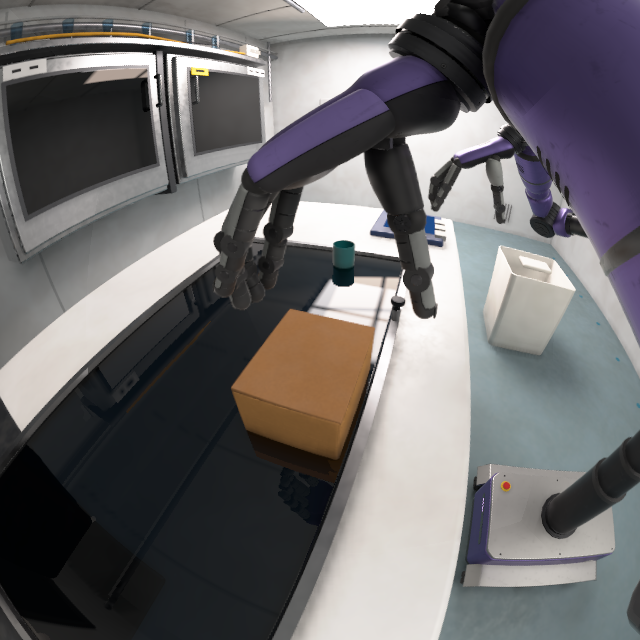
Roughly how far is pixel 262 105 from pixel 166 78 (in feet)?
5.046

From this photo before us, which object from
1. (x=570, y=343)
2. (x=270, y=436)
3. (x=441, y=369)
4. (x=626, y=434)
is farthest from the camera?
(x=570, y=343)

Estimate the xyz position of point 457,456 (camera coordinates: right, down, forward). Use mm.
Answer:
(236, 235, 437)

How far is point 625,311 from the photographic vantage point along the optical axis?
0.305 ft

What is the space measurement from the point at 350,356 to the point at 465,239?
12.840ft

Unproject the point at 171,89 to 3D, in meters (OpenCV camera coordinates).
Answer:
(-1.291, -2.004, 1.812)

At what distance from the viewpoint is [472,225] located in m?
4.203

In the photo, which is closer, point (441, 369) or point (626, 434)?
point (441, 369)

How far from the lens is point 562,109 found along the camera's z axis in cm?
7.3

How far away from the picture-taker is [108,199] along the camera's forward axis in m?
1.622

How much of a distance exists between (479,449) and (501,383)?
21.86 inches

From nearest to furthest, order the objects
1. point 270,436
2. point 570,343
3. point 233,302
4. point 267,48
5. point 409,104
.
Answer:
point 409,104 < point 233,302 < point 270,436 < point 570,343 < point 267,48

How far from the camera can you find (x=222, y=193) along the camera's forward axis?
3.673 metres

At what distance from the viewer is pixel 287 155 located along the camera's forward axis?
17.7 cm

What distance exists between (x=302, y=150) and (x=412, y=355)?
1.817 ft

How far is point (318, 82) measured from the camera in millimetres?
3678

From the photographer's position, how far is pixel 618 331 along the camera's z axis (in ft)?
6.299

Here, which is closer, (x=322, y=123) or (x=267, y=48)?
(x=322, y=123)

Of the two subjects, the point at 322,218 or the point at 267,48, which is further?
the point at 267,48

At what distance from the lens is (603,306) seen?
2.248m

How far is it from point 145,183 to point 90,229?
2.339 feet

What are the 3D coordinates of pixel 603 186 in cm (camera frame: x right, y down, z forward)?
(11.5, -5.4, 7.2)

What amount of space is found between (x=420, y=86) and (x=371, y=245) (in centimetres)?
103.1
